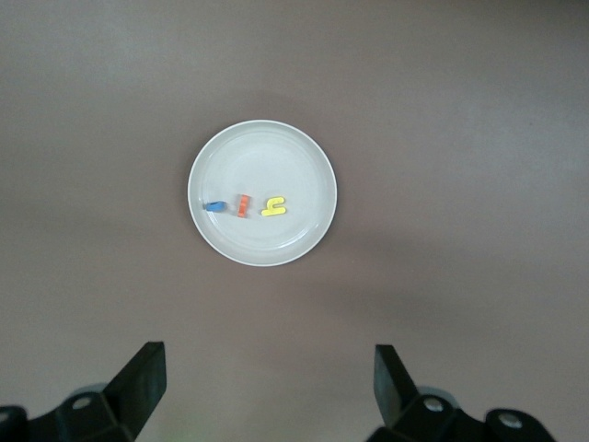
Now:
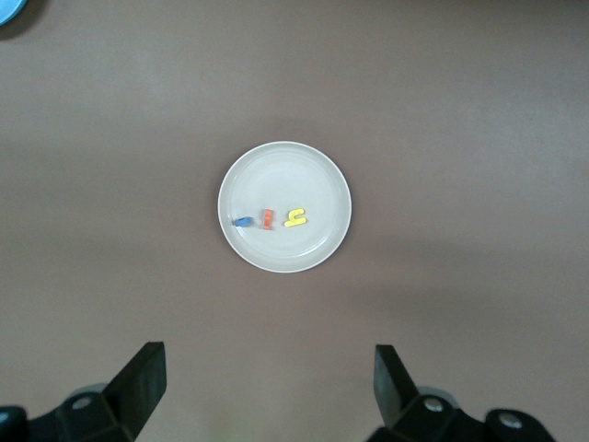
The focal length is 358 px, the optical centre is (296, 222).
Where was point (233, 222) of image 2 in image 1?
[204, 206]
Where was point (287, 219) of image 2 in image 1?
[265, 208]
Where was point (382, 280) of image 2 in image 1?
[361, 280]
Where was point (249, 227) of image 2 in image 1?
[222, 213]
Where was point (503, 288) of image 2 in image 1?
[483, 296]
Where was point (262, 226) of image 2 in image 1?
[237, 212]
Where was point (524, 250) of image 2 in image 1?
[507, 258]
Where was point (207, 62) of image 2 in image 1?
[187, 19]
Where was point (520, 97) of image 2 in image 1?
[523, 98]
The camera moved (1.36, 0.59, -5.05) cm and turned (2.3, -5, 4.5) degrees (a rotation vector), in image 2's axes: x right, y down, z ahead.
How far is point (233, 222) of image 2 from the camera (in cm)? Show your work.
In image 1: (204, 206)
Lens distortion: small
With the camera's turn undone = (204, 206) rotated by (-2.3, 5, -4.5) degrees = (236, 226)
Shift in y = 226 - 222 = 4 px, too small to triangulate
Depth by eye ~ 55.0 cm
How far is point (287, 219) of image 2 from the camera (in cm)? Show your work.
In image 1: (265, 208)
Lens distortion: small
With the camera's turn undone = (265, 208) rotated by (-2.3, 5, -4.5) degrees = (296, 224)
Shift in x = 296 - 287 = 9 px, too small to triangulate
Depth by eye ~ 55.5 cm
